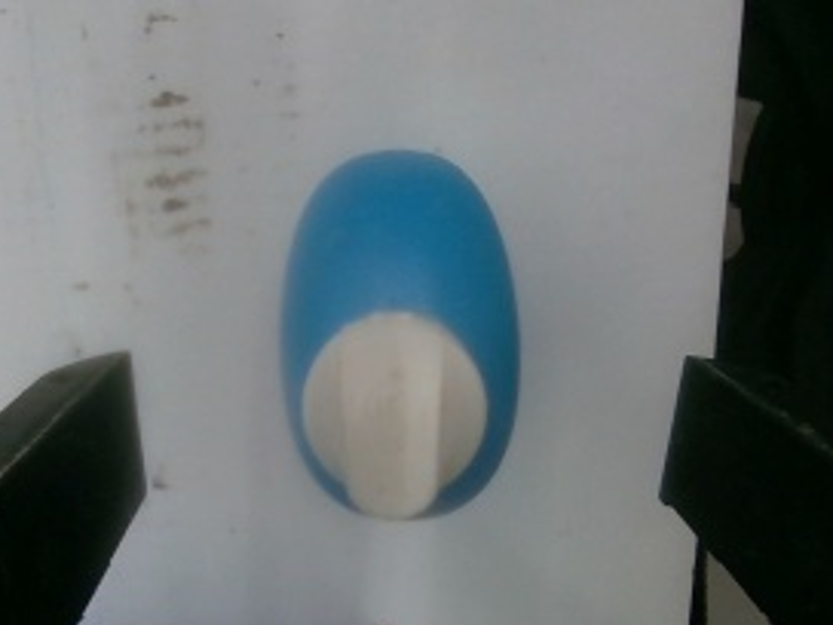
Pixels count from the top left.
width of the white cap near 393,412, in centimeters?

Just about 3.1 cm.

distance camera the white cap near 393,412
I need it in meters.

0.111 m, roughly.

